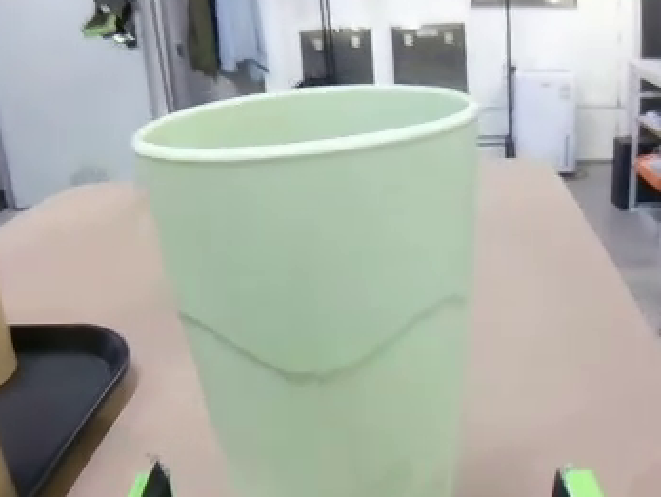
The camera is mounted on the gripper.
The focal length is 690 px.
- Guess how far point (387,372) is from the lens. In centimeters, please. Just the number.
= 15.7
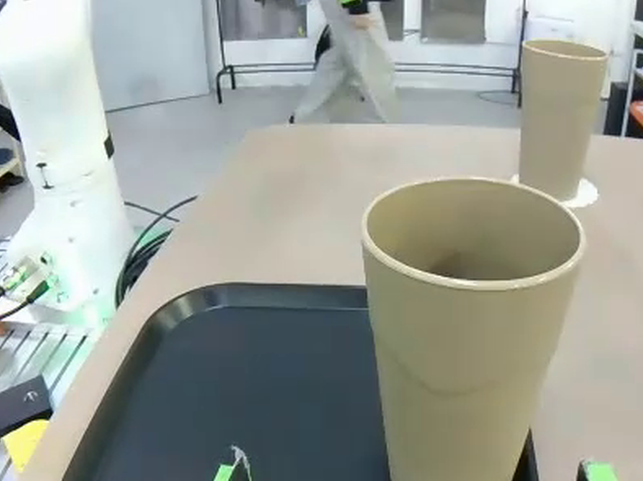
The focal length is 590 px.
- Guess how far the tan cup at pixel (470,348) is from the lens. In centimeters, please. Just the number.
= 19.4
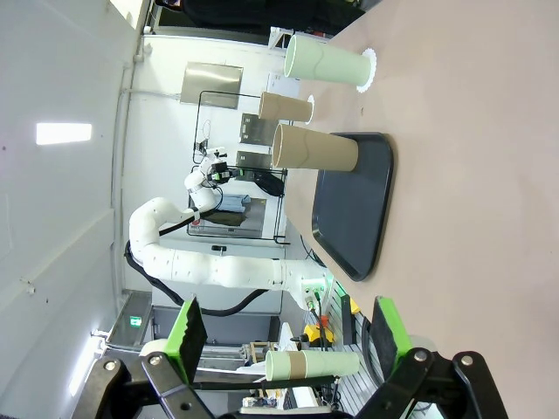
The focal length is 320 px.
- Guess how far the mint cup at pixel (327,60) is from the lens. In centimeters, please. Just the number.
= 53.4
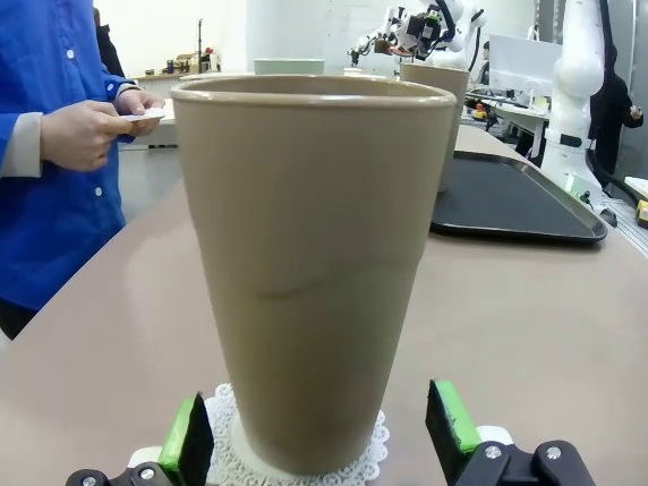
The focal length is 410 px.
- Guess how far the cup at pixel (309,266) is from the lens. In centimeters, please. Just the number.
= 11.0
